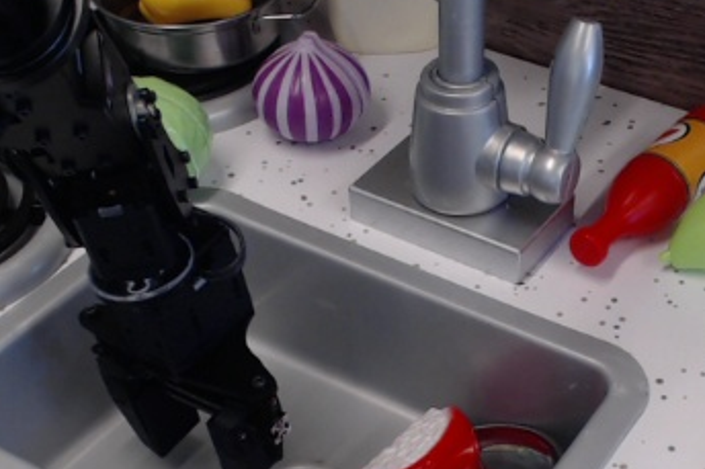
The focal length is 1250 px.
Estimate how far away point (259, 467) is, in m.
0.53
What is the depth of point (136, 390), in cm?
53.1
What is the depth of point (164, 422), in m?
0.55
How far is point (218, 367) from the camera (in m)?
0.49
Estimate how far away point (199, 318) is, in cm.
49.1
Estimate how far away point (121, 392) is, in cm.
52.6
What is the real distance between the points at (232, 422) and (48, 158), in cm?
12.6
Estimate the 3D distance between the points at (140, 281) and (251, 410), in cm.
6.9
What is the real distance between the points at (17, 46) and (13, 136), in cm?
5.6
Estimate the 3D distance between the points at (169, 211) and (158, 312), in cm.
3.8
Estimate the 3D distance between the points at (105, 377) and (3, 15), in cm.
22.2
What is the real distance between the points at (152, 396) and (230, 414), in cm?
6.5
